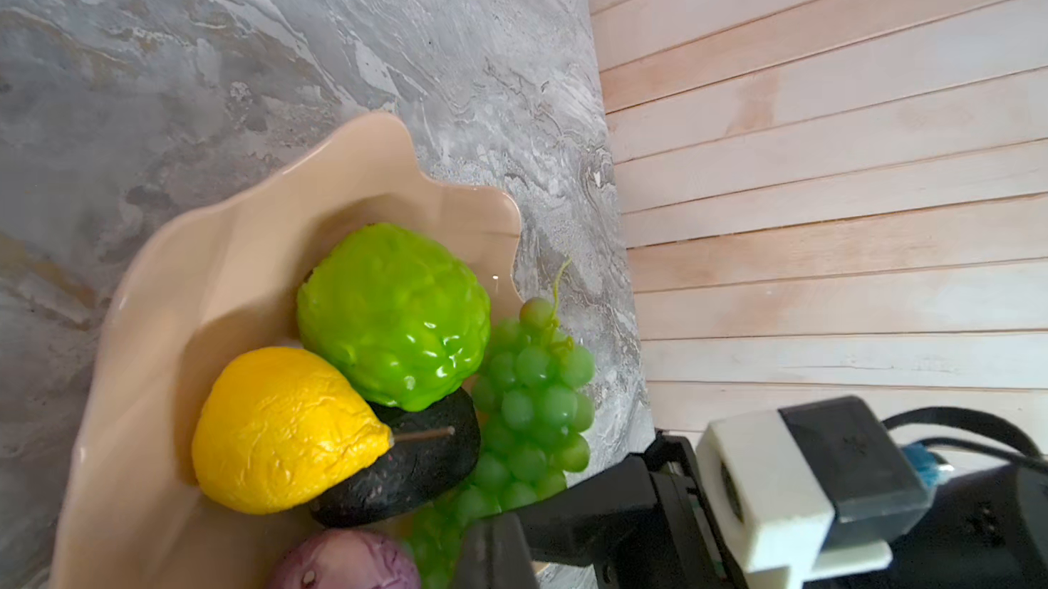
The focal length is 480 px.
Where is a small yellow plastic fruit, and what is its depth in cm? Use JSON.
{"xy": [287, 433], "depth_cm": 15.4}
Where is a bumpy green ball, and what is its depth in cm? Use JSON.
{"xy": [392, 303], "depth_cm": 17.5}
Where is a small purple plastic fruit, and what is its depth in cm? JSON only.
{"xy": [344, 579], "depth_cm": 16.1}
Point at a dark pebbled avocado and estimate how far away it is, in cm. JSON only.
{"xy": [420, 468], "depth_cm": 20.6}
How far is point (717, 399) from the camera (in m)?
0.713
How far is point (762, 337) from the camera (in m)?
0.661
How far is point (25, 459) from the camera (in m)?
0.142
